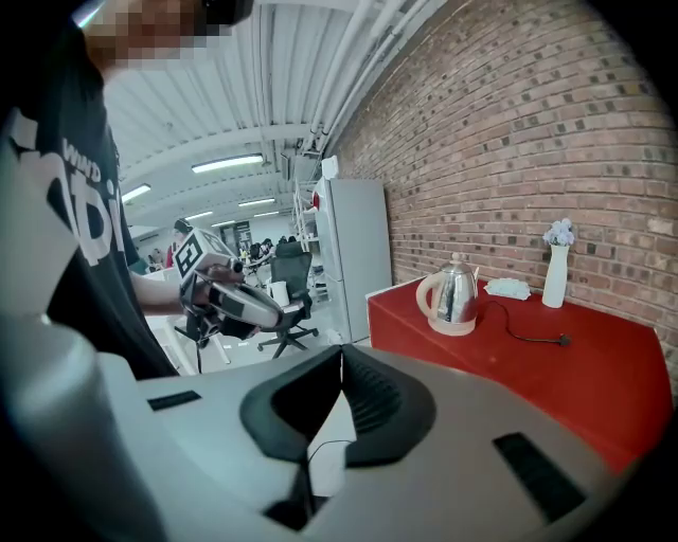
the spot at (482, 264) camera depth: 72 cm
kettle in view: yes
